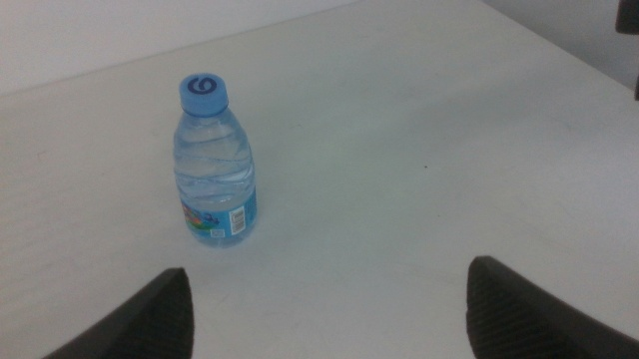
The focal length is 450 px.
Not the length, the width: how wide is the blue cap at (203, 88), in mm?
Around 30 mm

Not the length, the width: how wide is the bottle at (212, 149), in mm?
Around 61 mm

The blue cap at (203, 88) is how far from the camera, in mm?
Around 317 mm

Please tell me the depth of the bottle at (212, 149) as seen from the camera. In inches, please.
Around 13.4 in

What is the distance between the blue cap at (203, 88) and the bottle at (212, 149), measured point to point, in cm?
Around 4.7 cm

